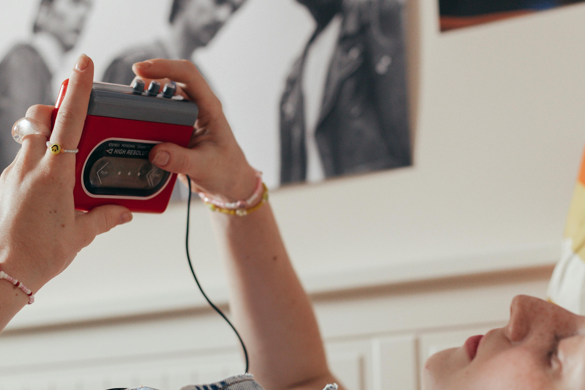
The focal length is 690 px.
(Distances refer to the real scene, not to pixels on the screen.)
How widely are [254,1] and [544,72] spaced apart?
613mm

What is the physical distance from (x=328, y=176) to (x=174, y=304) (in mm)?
415

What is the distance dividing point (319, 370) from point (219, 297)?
0.46m

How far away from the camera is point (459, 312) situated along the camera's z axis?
48.3 inches

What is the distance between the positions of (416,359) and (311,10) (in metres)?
0.73

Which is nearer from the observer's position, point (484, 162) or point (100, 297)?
point (484, 162)

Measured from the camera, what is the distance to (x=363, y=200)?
1.37m

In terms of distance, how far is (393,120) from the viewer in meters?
1.34

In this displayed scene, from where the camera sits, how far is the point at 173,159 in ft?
2.58

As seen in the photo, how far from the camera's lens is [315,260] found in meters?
1.39

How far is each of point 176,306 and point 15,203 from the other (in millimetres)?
805

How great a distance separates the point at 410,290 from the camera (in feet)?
4.17

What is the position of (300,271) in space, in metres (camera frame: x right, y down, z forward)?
(0.02, 0.15, 1.38)

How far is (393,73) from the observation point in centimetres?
136

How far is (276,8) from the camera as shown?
58.0 inches

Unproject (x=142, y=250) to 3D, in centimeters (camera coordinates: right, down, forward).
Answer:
(-34, 13, 155)

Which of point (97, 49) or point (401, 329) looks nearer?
point (401, 329)

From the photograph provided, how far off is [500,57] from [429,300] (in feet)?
1.54

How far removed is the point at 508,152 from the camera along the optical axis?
1.27m

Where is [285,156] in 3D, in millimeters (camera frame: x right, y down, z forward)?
(-14, -79, 1428)
